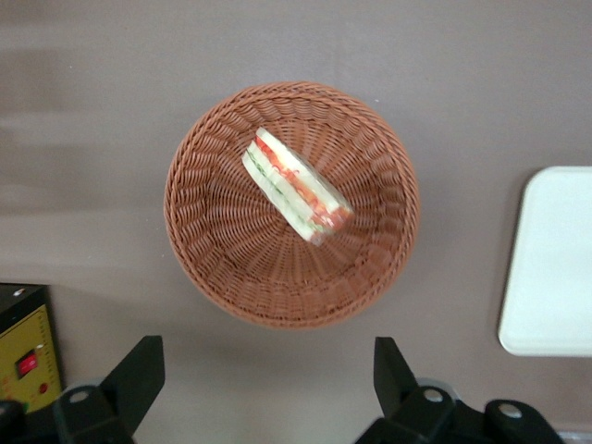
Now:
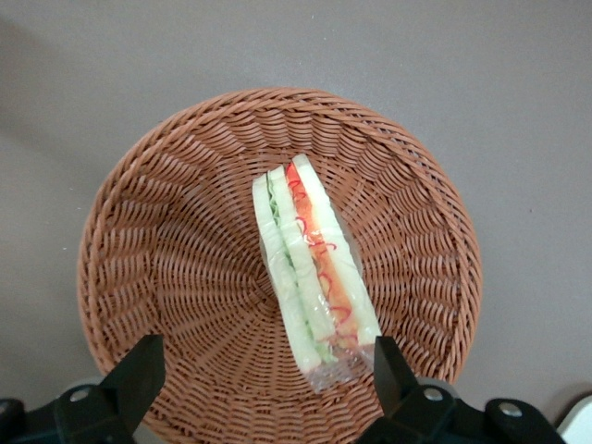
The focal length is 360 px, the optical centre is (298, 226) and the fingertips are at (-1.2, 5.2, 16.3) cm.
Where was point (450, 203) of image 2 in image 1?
[358, 110]
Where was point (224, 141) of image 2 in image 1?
[213, 145]
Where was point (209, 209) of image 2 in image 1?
[226, 188]
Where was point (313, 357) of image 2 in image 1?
[308, 231]
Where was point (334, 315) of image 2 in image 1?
[311, 205]
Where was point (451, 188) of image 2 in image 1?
[354, 99]
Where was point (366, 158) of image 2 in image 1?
[298, 108]
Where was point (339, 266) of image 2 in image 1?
[303, 179]
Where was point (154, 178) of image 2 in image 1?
[188, 187]
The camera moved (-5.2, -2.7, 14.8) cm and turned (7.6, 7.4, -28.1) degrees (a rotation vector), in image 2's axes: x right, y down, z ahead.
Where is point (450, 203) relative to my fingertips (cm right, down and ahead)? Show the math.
Same point in image 1: (358, 110)
Lens distortion: small
Corrected for the turn = (358, 110) rotated by (-7.6, -7.4, 28.1) degrees = (346, 189)
Parallax in x = 346 - 450 = -104 px
Pixels from centre = 346 - 298 = 48 px
Depth = (focal length * move right - pixels from centre * move ahead) / parallax = (360 * (-5.2) - 48 * 14.8) / (-104) = (-1872 - 710.4) / (-104) = -2582.4 / (-104) = 24.8 cm
Right of the camera = (x - centre x) * depth / focal length = (450 - 298) * 24.8 / 360 = 10.5 cm
Down from the camera = (y - centre y) * depth / focal length = (203 - 226) * 24.8 / 360 = -1.6 cm
From the fingertips = (right, down, depth) - fingertips = (10.5, -1.6, 24.8) - (-1.2, 5.2, 16.3) = (11.7, -6.8, 8.5) cm
Would closing now pinch that exact spot? no
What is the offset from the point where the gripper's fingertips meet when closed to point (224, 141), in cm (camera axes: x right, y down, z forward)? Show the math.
Same point in image 1: (213, 145)
Lens distortion: small
Corrected for the turn = (213, 145) rotated by (-7.6, -7.4, 28.1) degrees = (205, 149)
Parallax in x = 205 - 224 = -19 px
Pixels from centre = 205 - 298 = -93 px
Depth = (focal length * move right - pixels from centre * move ahead) / parallax = (360 * (-5.2) - (-93) * 14.8) / (-19) = (-1872 - (-1376.4)) / (-19) = -495.6 / (-19) = 26.1 cm
Right of the camera = (x - centre x) * depth / focal length = (224 - 298) * 26.1 / 360 = -5.4 cm
Down from the camera = (y - centre y) * depth / focal length = (141 - 226) * 26.1 / 360 = -6.2 cm
From the fingertips = (right, down, depth) - fingertips = (-5.4, -6.2, 26.1) - (-1.2, 5.2, 16.3) = (-4.2, -11.4, 9.8) cm
Would closing now pinch that exact spot? no
